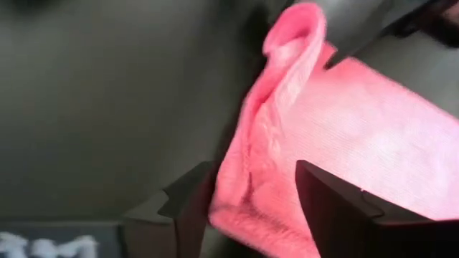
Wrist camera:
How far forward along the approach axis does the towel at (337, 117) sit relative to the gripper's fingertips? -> 5.4 cm.
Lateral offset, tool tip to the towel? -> 6.1 cm right.
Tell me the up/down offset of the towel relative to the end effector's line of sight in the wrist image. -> 0.8 cm up.
